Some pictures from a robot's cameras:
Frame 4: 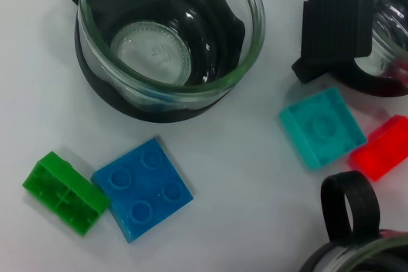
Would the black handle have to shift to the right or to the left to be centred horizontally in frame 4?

Left

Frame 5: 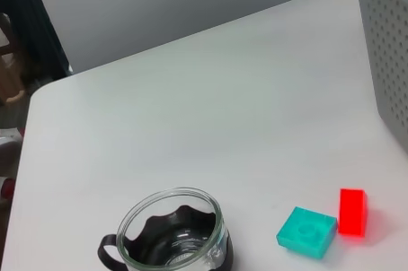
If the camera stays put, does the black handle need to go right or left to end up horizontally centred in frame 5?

Right

